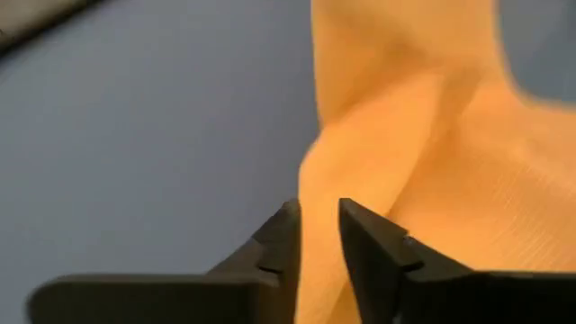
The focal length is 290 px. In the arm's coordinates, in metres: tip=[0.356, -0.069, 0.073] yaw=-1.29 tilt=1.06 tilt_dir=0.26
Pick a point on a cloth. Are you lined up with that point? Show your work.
Cloth: pixel (441, 147)
Going straight down, the gripper lands at: (303, 289)
Offset right in the picture ≈ 0.097 m
Offset up in the picture ≈ 0.083 m
Picture right, in the arm's axes = (cos(yaw), sin(yaw)) = (cos(-1.29), sin(-1.29)) = (0.277, -0.961)
Picture up, in the arm's axes = (-sin(yaw), cos(yaw)) = (0.961, 0.277)
Move = offset right × picture right + offset up × picture up = 0.097 × (0.277, -0.961) + 0.083 × (0.961, 0.277) = (0.107, -0.070) m
New position = tip + move = (0.356, -0.069) + (0.107, -0.070) = (0.463, -0.139) m
Distance to move = √(0.107² + (-0.070)²) = 0.128 m
Lined up (within 0.02 m)? 0.128 ≥ 0.02, so no
